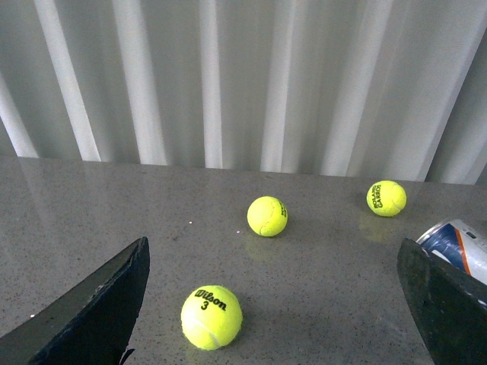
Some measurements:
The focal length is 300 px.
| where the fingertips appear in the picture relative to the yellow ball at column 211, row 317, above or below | above |
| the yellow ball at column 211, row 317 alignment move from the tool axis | 2 in left and 8 in down |
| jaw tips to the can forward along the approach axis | 7 in |
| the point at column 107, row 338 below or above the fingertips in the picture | below |
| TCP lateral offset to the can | 8 in right |
